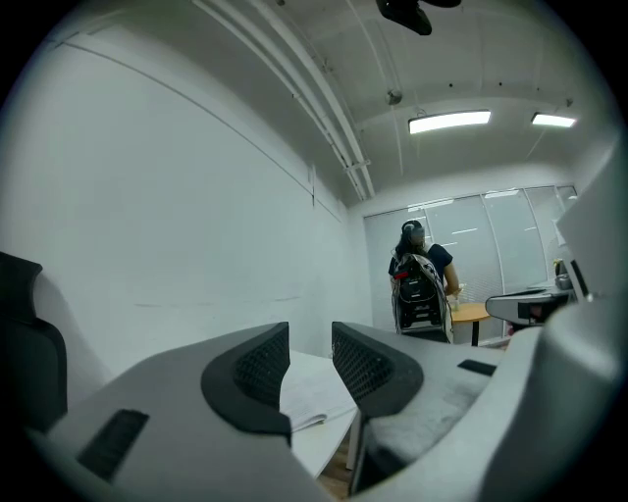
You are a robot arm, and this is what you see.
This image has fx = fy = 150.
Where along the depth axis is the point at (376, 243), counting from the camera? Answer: 2.47 m.
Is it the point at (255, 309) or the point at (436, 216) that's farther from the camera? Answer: The point at (436, 216).
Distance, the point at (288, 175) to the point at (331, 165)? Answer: 1.57 m.
